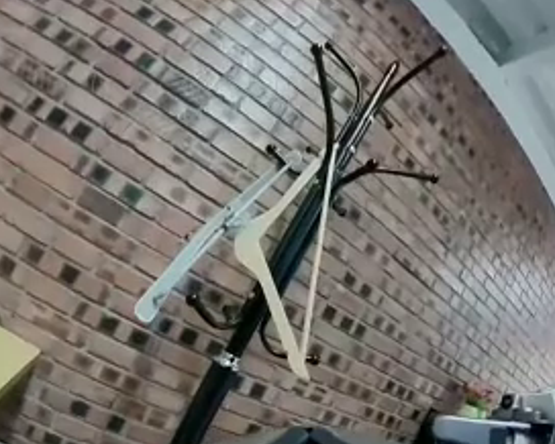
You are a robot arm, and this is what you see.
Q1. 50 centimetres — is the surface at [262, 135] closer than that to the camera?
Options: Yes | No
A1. No

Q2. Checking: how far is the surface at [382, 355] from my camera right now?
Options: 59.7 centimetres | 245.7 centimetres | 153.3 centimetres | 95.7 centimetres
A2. 95.7 centimetres

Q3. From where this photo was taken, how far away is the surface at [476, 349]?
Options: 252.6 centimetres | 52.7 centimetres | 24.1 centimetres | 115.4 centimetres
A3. 115.4 centimetres

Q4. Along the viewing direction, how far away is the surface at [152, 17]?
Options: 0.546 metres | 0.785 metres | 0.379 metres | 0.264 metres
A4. 0.785 metres

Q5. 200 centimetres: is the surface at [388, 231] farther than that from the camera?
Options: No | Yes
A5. No

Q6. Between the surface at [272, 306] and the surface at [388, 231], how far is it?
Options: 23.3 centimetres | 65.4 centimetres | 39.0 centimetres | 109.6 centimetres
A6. 65.4 centimetres

